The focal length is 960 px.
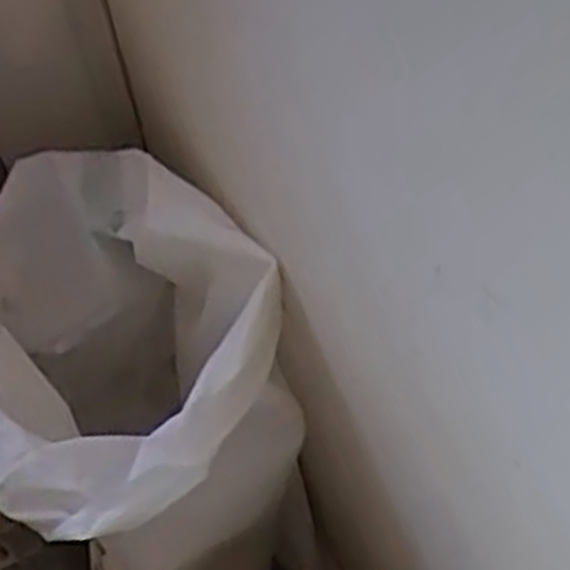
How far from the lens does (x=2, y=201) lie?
0.811 m

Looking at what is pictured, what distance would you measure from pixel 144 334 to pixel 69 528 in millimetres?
302

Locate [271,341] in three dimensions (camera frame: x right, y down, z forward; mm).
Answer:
(-11, 45, 756)

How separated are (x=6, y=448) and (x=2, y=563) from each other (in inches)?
20.46

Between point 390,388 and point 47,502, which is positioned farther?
point 390,388

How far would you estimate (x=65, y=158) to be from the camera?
874 millimetres

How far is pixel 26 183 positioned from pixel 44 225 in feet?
0.124

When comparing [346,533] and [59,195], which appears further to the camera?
[346,533]

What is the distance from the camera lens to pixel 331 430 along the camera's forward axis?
0.925m

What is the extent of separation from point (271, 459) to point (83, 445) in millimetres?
225

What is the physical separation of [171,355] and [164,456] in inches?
11.87

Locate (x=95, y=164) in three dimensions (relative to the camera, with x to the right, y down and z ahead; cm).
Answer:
(-16.4, -10.4, 85.9)

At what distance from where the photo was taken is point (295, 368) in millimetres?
883

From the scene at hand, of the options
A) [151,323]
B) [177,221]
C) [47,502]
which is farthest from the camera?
[151,323]

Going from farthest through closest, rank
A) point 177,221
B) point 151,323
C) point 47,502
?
point 151,323
point 177,221
point 47,502

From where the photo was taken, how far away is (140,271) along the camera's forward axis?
2.897 feet

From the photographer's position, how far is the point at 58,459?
0.668m

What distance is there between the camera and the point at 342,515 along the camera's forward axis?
968 mm

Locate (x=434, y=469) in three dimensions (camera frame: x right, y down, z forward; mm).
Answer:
(145, 178, 909)

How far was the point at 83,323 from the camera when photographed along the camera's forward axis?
0.895 m

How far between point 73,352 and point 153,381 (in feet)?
0.341

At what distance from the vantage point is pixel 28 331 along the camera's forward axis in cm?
88.7

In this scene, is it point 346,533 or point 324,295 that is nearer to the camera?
point 324,295
